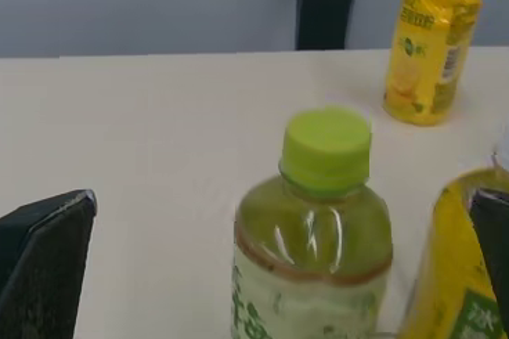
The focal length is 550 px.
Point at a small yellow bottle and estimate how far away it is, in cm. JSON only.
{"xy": [429, 31], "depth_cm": 45.0}
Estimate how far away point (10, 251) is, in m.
0.072
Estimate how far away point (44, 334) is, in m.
0.075
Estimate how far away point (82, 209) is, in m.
0.094
